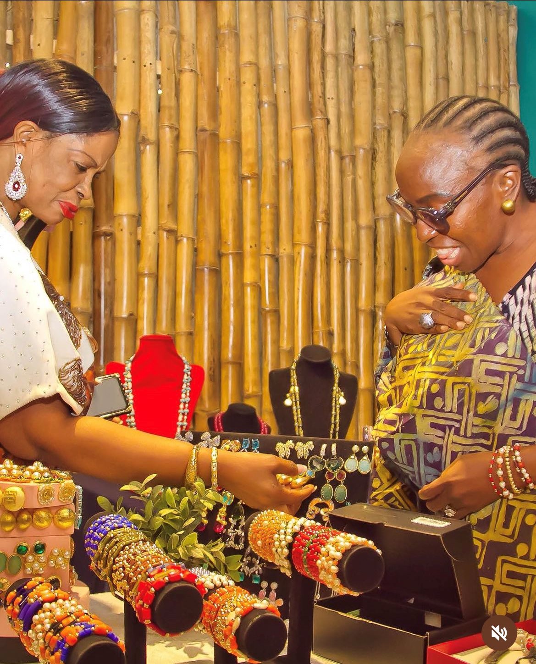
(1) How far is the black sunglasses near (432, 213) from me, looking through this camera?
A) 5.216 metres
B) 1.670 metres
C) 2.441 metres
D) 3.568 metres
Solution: B
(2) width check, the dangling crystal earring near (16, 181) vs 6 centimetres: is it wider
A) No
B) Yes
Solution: A
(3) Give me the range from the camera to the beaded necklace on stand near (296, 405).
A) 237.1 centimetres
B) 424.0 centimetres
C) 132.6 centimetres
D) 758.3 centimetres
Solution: A
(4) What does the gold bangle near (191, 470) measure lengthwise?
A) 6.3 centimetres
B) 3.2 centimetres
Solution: A
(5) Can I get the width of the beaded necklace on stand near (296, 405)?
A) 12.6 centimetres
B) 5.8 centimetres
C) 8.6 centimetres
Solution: A
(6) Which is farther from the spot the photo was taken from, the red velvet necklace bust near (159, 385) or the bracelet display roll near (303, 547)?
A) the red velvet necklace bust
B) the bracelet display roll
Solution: A
